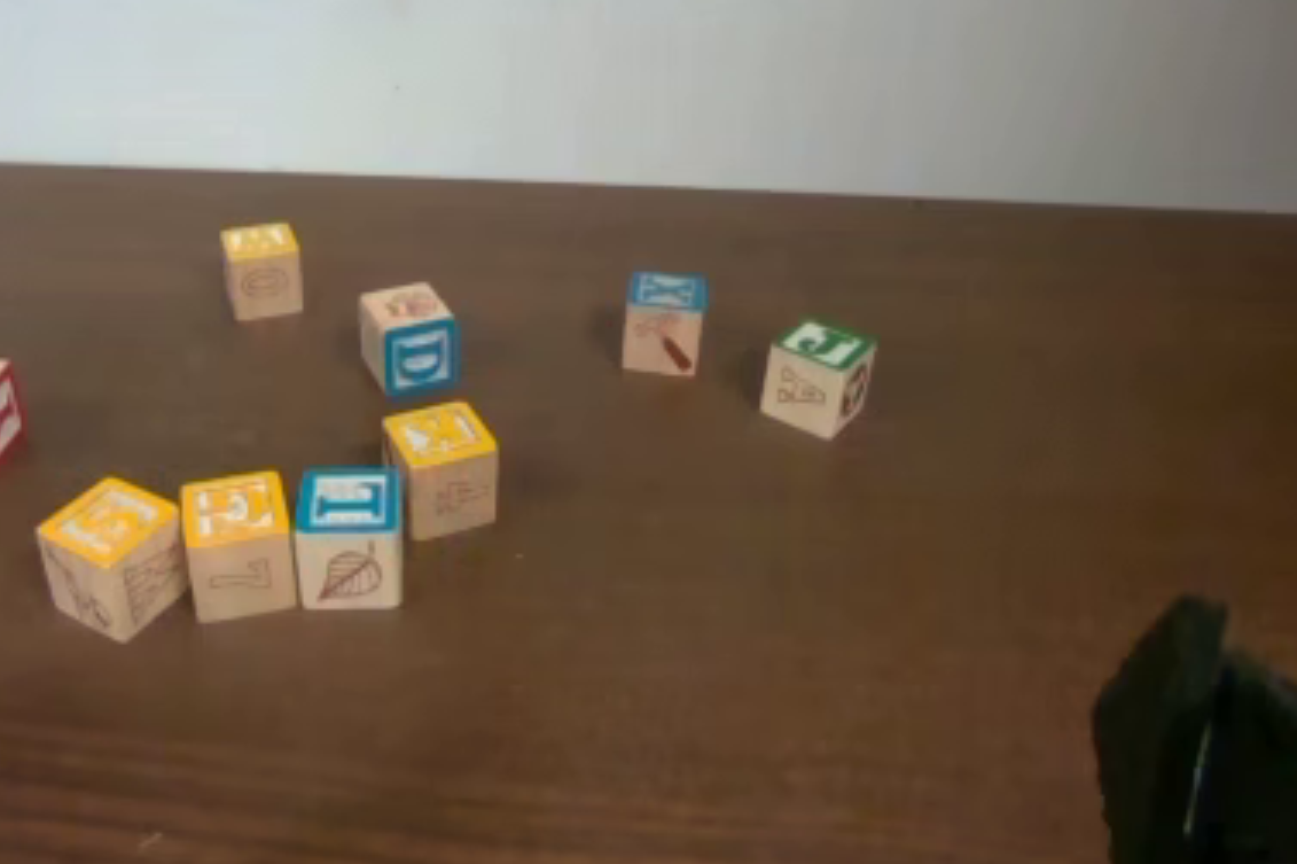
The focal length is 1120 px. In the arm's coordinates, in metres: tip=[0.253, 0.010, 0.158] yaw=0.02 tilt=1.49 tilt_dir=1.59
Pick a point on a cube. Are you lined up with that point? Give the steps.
Cube: pixel (820, 352)
Going straight down, the gripper lands: below the image
Offset right in the image ≈ 0.124 m
Offset up in the image ≈ 0.296 m
Image right, in the arm's axes = (cos(yaw), sin(yaw)) = (cos(0.02), sin(0.02)) = (1.000, 0.020)
Image up, in the arm's axes = (-sin(yaw), cos(yaw)) = (-0.020, 1.000)
Move = offset right * image right + offset up * image up = 0.124 * (1.000, 0.020) + 0.296 * (-0.020, 1.000) = (0.118, 0.298) m
New position = tip + move = (0.253, 0.010) + (0.118, 0.298) = (0.371, 0.308) m
Distance to move = sqrt(0.118^2 + 0.298^2) = 0.321 m
Lined up (within 0.02 m)? 0.321 >= 0.02, so no
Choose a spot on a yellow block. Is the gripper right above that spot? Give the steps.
Yellow block: pixel (438, 435)
Going straight down, the gripper lands: below the image
Offset right in the image ≈ -0.018 m
Offset up in the image ≈ 0.235 m
Image right, in the arm's axes = (cos(yaw), sin(yaw)) = (cos(0.02), sin(0.02)) = (1.000, 0.020)
Image up, in the arm's axes = (-sin(yaw), cos(yaw)) = (-0.020, 1.000)
Move = offset right * image right + offset up * image up = -0.018 * (1.000, 0.020) + 0.235 * (-0.020, 1.000) = (-0.023, 0.235) m
New position = tip + move = (0.253, 0.010) + (-0.023, 0.235) = (0.230, 0.245) m
Distance to move = sqrt((-0.023)^2 + 0.235^2) = 0.236 m
Lined up (within 0.02 m)? 0.236 >= 0.02, so no
